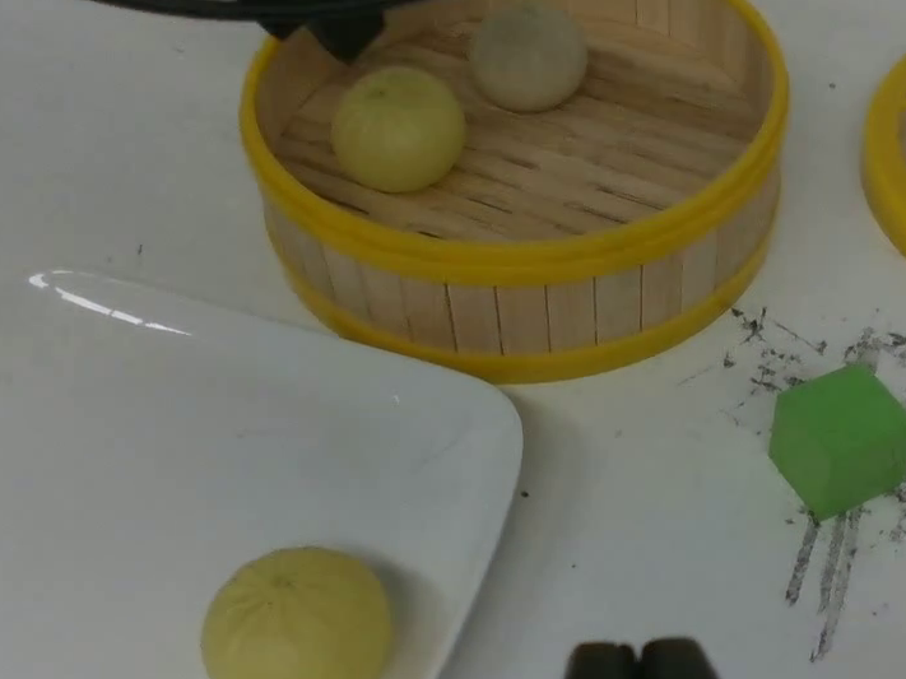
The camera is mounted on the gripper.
> How wide must the gripper open to fit around the whiter bun at column 529, row 56, in centimeters?
Approximately 5.2 centimetres.
> Which sits closer to the camera, the plate at column 3, row 486 or the whiter bun at column 529, row 56, in this frame?
The plate.
